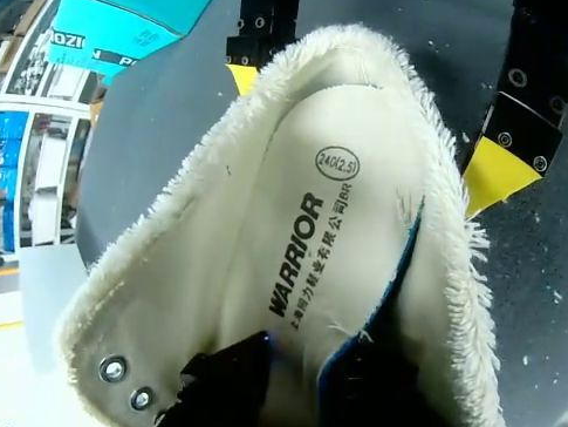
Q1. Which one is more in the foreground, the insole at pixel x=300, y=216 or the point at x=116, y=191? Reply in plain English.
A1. Looking at the insole at pixel x=300, y=216 and the point at x=116, y=191, what sits nearer the lens is the insole at pixel x=300, y=216.

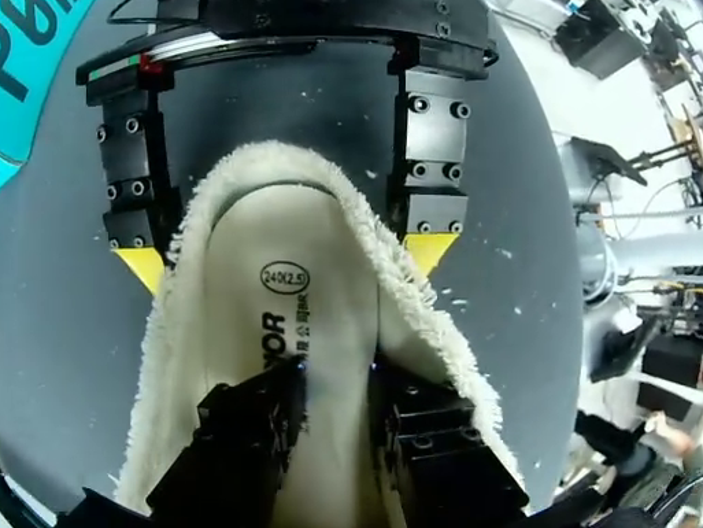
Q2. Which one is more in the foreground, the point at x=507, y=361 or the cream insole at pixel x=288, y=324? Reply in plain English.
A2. Looking at the point at x=507, y=361 and the cream insole at pixel x=288, y=324, what sits nearer the lens is the cream insole at pixel x=288, y=324.

